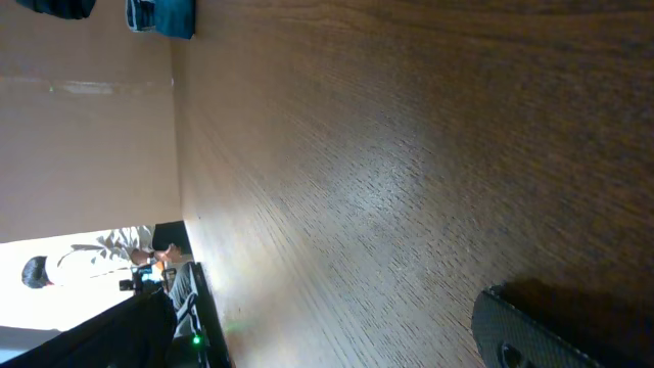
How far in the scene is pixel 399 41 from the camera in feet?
0.399

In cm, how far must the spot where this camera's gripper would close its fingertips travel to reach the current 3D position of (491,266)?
5.0

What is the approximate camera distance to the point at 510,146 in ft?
0.291

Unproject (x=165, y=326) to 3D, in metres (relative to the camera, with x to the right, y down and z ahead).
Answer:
(-0.045, 0.041, 0.093)

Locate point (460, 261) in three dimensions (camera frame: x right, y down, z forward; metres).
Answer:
(0.044, 0.025, 0.106)

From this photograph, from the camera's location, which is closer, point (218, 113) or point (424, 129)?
point (424, 129)

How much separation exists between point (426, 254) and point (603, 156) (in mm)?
62

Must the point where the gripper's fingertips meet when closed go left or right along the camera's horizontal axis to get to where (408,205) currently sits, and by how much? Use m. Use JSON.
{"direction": "right", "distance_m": 0.032}

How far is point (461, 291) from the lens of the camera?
0.106 metres

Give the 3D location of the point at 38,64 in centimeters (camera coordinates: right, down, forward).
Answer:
(-63.5, -26.2, 73.0)

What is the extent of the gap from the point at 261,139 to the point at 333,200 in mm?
118

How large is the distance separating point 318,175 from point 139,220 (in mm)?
922

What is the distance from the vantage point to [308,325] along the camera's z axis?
0.218 m

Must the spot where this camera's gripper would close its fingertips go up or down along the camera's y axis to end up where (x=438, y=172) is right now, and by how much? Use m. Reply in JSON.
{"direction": "up", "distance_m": 0.038}

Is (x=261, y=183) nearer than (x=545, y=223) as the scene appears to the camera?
No

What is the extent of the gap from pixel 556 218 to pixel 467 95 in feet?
0.137

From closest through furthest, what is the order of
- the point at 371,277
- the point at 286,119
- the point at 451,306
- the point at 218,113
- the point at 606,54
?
the point at 606,54 < the point at 451,306 < the point at 371,277 < the point at 286,119 < the point at 218,113

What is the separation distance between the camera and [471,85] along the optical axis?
0.097m

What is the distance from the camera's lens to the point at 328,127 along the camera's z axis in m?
0.173

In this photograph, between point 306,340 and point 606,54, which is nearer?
point 606,54

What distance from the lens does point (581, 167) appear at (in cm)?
7.4

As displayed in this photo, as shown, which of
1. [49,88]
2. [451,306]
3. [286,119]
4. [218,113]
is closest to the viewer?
[451,306]

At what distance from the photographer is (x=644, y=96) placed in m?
0.064

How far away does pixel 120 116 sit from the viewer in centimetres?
83.2

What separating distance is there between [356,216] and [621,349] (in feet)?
0.329

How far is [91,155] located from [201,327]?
561 millimetres

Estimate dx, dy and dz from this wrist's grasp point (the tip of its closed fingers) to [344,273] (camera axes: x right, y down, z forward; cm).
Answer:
(1.1, 1.2, 7.5)
